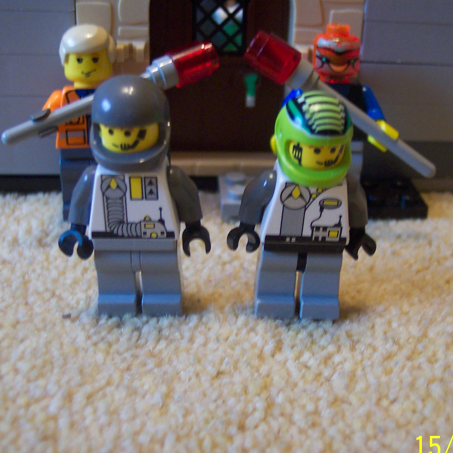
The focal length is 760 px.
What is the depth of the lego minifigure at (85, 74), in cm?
16.9
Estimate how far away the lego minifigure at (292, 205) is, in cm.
13.8
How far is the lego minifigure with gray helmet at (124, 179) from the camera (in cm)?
13.9
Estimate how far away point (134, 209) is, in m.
0.131
